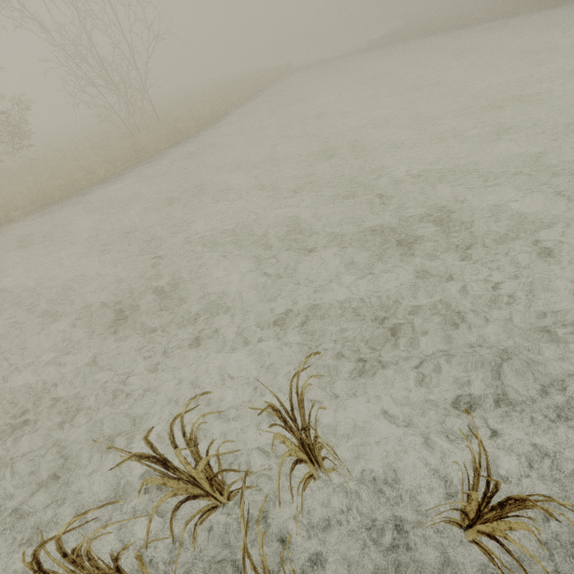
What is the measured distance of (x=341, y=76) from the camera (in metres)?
20.0

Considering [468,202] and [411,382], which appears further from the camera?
[468,202]

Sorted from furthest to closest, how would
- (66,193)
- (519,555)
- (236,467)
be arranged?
(66,193) > (236,467) > (519,555)

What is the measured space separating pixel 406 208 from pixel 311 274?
2647mm

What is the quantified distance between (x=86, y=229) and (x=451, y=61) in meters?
19.9

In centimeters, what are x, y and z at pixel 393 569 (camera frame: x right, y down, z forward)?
(82, 219, 222)

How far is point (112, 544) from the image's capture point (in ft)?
9.04

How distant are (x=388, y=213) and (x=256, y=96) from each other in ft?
67.5

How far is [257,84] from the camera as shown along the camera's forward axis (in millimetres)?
23094

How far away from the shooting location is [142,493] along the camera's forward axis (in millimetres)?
3033

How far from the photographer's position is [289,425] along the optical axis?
203 cm

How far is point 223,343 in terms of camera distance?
4320 mm

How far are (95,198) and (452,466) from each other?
43.7 ft

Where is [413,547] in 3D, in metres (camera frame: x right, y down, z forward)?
(1.00, 2.07, 2.29)

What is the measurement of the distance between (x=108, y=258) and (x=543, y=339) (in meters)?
8.54

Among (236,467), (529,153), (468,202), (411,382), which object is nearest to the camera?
(236,467)

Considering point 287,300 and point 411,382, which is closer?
point 411,382

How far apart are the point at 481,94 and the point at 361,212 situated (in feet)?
28.7

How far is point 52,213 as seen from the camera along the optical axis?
10883 millimetres

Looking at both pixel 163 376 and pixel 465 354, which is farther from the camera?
pixel 163 376

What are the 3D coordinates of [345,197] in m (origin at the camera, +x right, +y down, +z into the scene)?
(1.41, -2.14, 6.89)

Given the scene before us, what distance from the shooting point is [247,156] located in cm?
1101
